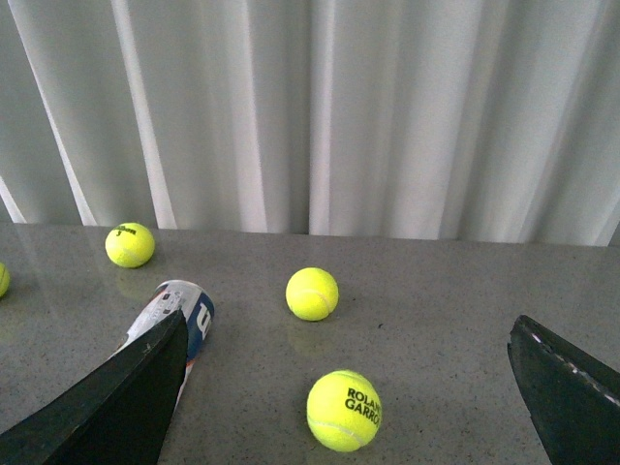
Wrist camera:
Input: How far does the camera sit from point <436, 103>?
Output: 578 millimetres
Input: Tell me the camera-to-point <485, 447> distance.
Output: 360 millimetres
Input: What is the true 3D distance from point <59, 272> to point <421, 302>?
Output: 550 millimetres
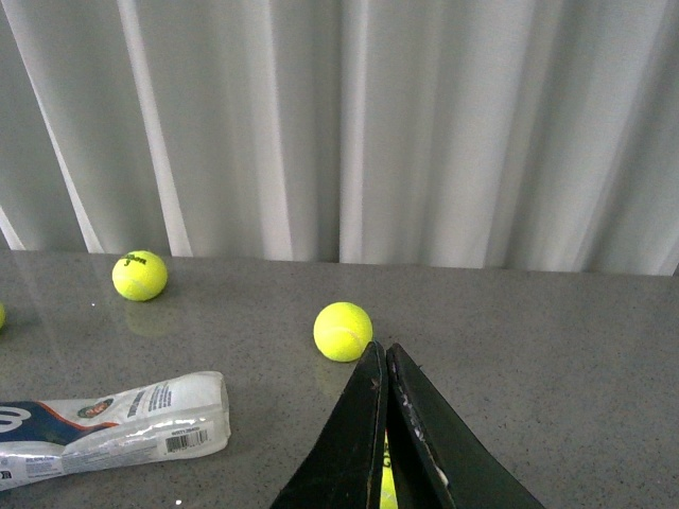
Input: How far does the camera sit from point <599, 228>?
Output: 679 millimetres
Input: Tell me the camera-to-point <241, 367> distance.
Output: 484 millimetres
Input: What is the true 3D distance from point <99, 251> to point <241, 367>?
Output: 398 millimetres
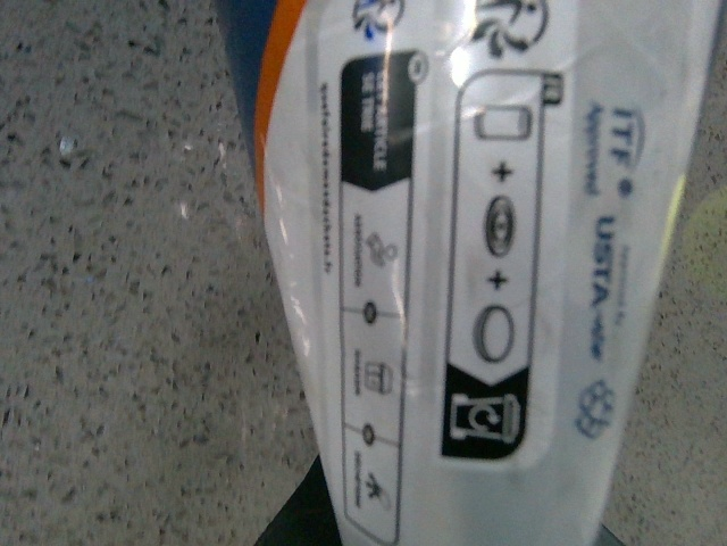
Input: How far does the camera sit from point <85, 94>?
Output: 104 millimetres
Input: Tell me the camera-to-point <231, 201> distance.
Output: 118 millimetres
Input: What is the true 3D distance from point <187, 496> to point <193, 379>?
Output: 33 millimetres
